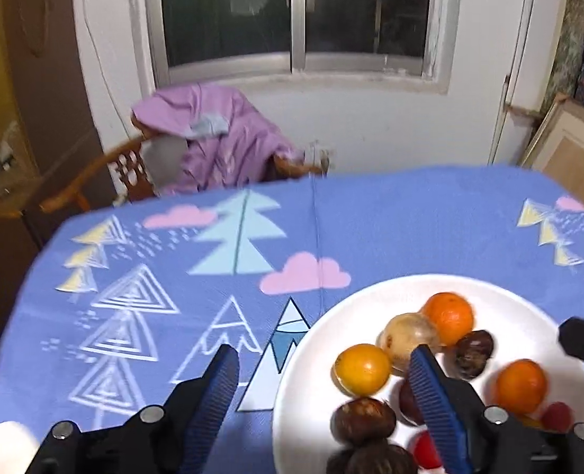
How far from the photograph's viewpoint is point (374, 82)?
3.671 ft

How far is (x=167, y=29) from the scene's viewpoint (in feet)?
3.381

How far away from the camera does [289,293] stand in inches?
11.92

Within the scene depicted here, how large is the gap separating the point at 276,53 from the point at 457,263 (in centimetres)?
113.9

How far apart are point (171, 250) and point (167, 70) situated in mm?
1088

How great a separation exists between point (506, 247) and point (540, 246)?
0.196ft

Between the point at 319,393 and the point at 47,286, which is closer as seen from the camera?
the point at 319,393

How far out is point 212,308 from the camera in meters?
0.294

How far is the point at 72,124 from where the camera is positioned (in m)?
0.907

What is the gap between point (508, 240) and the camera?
345 millimetres

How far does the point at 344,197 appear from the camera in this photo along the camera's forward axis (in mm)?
409

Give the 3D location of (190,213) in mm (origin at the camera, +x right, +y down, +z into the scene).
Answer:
(-131, -32, 406)

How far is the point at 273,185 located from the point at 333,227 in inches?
4.80

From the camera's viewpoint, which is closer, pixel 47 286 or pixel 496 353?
pixel 496 353

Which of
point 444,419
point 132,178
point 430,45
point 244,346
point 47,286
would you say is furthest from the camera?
point 430,45

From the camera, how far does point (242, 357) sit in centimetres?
25.4

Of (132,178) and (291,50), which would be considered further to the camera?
(291,50)

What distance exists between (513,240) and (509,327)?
16.4 centimetres

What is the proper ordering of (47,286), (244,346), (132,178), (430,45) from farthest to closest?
(430,45)
(132,178)
(47,286)
(244,346)

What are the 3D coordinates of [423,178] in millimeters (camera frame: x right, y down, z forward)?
(189, -89, 443)

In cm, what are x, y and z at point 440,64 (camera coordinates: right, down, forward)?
(58.3, -72.7, 110.4)

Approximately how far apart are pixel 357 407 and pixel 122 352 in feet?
0.703

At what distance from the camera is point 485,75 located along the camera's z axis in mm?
1059
